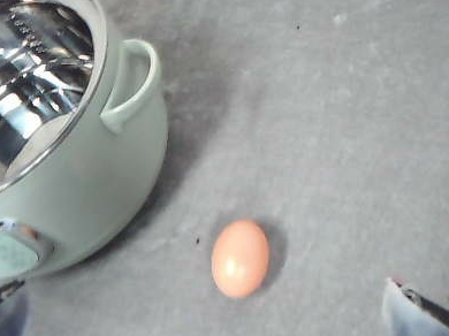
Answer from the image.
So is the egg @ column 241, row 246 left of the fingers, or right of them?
Right

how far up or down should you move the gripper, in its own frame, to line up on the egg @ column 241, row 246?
101 mm down

